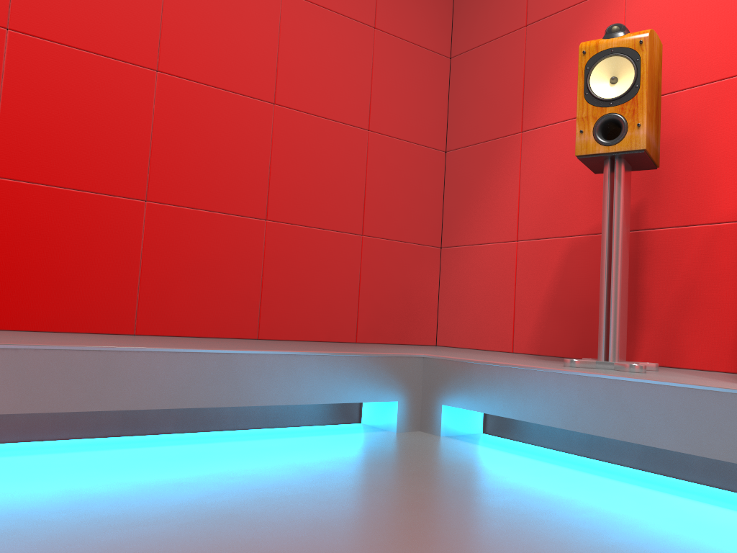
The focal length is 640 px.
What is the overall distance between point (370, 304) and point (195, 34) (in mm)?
1369

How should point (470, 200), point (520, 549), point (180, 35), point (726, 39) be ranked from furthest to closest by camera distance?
1. point (470, 200)
2. point (180, 35)
3. point (726, 39)
4. point (520, 549)

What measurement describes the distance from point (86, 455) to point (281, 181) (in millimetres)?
1515

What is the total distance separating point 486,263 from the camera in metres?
3.01

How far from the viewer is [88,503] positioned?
112 centimetres

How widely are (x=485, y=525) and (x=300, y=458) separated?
23.4 inches

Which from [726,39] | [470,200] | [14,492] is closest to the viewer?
[14,492]

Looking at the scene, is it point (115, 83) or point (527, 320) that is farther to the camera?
point (527, 320)

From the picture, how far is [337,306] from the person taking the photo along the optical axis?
2885mm

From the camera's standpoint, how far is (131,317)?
2343 mm

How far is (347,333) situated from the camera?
2.91 metres

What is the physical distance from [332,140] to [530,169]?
2.94 ft

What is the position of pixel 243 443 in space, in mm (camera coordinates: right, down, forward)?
(-338, 453, 1727)

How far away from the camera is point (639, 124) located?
6.08 ft

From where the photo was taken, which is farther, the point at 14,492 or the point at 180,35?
the point at 180,35

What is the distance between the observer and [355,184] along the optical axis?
2.96 metres

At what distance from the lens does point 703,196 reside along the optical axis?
2.21m

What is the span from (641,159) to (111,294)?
6.04ft

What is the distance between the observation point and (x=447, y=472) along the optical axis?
1.53 meters

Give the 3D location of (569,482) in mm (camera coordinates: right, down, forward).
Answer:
(474, 484, 1503)

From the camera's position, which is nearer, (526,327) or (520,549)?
(520,549)

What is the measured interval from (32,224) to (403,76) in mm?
1829

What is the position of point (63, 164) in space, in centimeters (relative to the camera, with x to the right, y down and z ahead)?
(-106, -39, 222)
